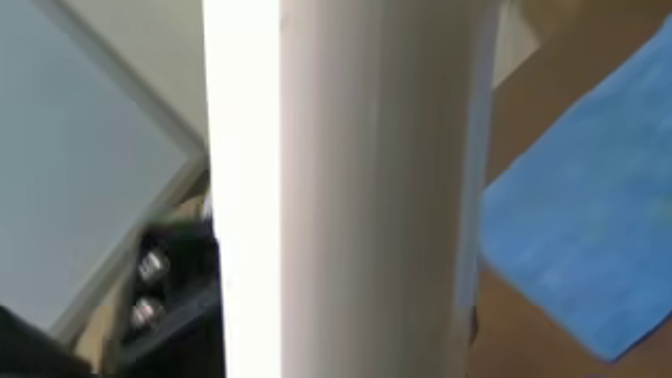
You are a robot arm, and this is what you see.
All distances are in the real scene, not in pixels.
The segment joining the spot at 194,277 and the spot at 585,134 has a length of 498 mm.
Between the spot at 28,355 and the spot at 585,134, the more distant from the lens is the spot at 585,134.
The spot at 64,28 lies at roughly 1245 mm from the camera.
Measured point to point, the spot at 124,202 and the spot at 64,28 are 325 mm apart.
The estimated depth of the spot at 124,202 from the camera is 1259 mm.
